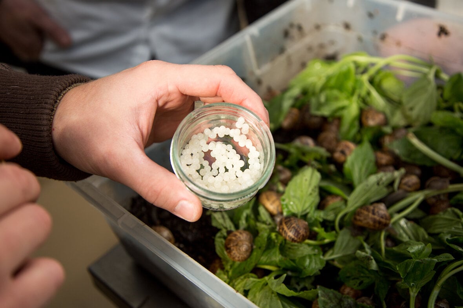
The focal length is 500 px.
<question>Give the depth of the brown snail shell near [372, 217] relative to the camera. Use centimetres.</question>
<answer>34.3cm</answer>
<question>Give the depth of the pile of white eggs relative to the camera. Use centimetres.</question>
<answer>31.3cm</answer>
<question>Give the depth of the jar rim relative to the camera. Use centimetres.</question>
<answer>27.4cm</answer>
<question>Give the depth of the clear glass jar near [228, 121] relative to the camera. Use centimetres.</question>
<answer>32.6cm</answer>
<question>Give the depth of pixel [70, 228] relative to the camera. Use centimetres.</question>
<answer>46.5cm</answer>
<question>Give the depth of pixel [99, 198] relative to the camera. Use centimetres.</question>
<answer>32.8cm</answer>
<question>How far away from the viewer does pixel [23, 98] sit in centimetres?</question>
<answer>31.6cm</answer>
